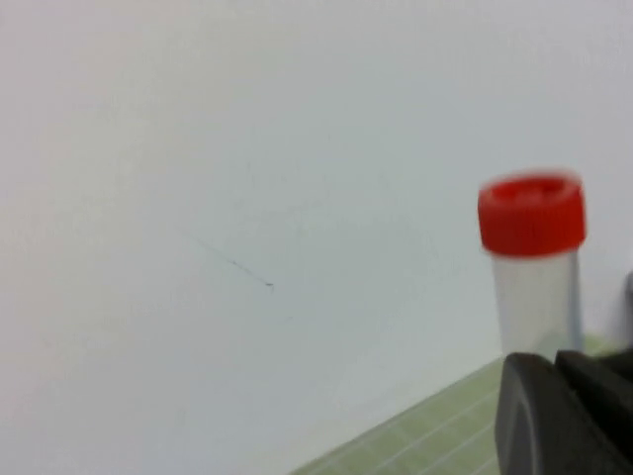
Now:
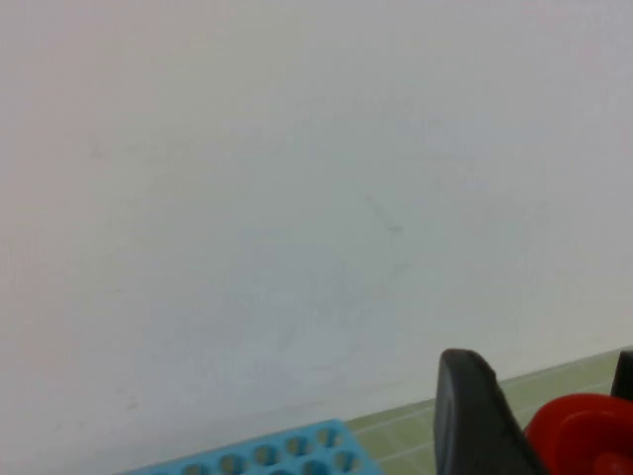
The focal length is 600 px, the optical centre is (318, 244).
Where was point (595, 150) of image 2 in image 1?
[451, 163]
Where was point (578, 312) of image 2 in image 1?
[485, 312]
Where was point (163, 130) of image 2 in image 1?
[17, 240]
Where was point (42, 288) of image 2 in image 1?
out of view
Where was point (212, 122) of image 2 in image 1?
[65, 221]
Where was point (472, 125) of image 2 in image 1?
[326, 167]
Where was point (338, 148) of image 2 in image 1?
[202, 217]
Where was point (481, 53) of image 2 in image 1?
[314, 103]
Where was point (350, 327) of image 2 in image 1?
[265, 381]
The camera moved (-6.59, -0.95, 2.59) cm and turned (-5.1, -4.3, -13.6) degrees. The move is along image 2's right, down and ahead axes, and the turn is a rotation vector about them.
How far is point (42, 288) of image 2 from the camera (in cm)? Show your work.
Same point in image 1: out of view, so can't triangulate
Estimated depth ≈ 45.2 cm
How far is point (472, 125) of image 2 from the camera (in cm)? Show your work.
Same point in image 1: (326, 167)
Lens distortion: small
Corrected for the turn = (326, 167) rotated by (5.1, 4.3, 13.6) degrees = (396, 121)
Disparity in x = 396 − 472 = -76 px
Pixels from centre = 396 − 318 = 78 px
Depth = (focal length × move right − pixels from centre × move ahead) ÷ disparity = (600 × (-6.59) − 78 × 2.59) ÷ (-76) = (-3954 − 202.02) ÷ (-76) = -4156.02 ÷ (-76) = 54.7 cm
